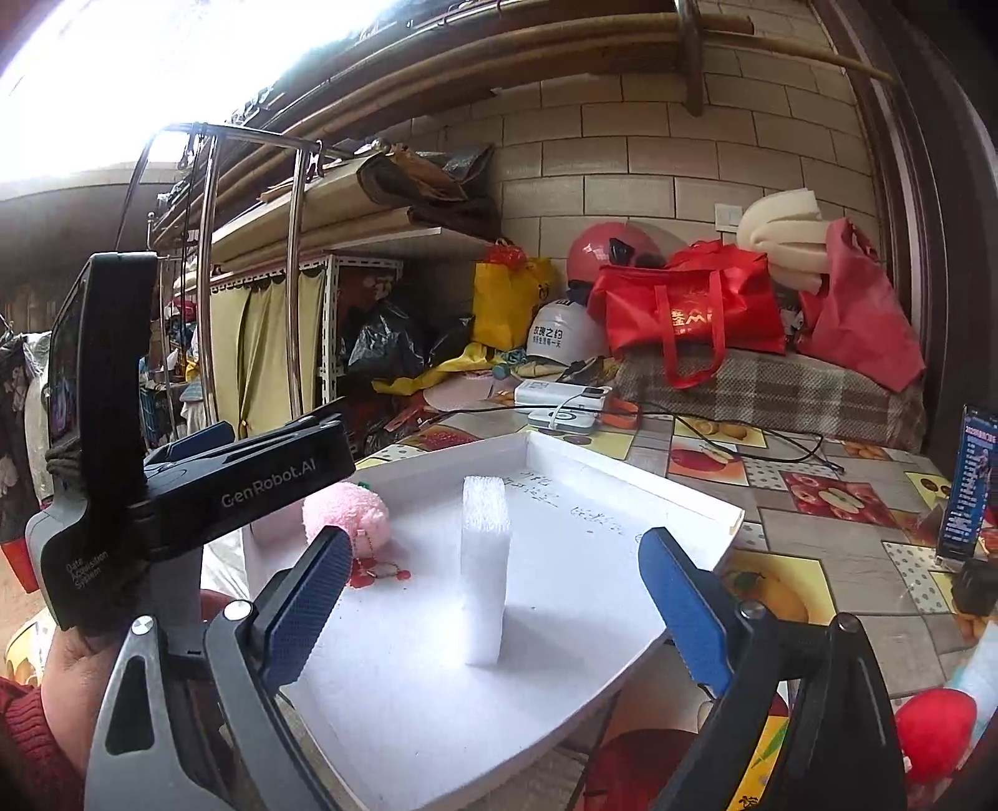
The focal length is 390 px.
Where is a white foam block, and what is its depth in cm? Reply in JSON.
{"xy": [486, 533], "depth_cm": 15.1}
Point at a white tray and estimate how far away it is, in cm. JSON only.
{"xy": [413, 727], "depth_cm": 13.4}
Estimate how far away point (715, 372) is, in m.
0.630
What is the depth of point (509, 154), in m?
1.059
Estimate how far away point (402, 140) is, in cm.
121.8
